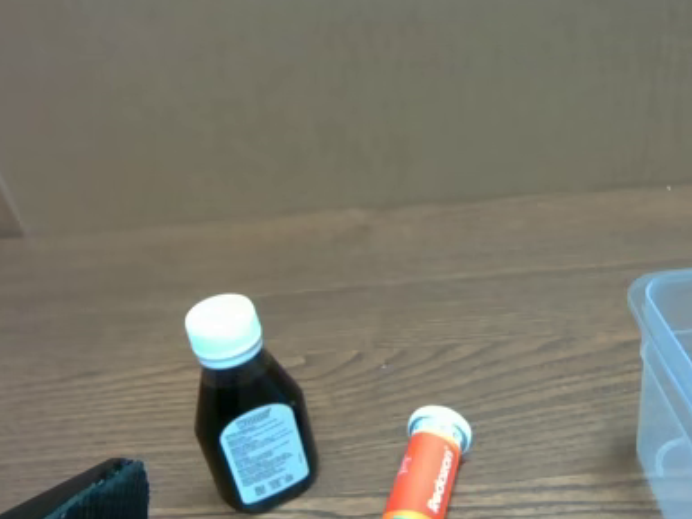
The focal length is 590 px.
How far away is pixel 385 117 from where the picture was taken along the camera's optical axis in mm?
574

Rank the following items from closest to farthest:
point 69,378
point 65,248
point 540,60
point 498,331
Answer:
point 498,331
point 69,378
point 540,60
point 65,248

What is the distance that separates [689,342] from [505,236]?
0.901ft

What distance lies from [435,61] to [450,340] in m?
0.280

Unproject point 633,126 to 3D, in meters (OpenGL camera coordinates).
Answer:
(0.284, 0.132, -0.550)

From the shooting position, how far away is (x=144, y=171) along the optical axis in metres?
0.628

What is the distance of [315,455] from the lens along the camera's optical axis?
30.6 centimetres

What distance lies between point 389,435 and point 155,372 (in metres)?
0.182

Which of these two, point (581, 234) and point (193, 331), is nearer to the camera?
point (193, 331)

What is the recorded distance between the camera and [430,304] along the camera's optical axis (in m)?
0.443

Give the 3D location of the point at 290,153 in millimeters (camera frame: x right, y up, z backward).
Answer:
(-53, 105, -602)

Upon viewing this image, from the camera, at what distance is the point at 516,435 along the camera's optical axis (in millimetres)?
312

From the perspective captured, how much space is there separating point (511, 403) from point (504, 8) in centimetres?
36.0

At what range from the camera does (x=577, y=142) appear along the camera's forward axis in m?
0.564

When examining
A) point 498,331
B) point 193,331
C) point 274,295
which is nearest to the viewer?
point 193,331

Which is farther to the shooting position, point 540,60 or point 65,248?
point 65,248

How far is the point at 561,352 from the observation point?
366mm

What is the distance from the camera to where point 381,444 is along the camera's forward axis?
0.323 m

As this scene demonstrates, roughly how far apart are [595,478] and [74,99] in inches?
22.15

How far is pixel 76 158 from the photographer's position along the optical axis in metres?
0.629

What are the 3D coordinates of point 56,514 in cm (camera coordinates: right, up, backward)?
(-3.6, -3.2, -7.7)

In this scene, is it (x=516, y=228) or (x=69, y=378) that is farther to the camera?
(x=516, y=228)

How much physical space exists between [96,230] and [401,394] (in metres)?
0.446
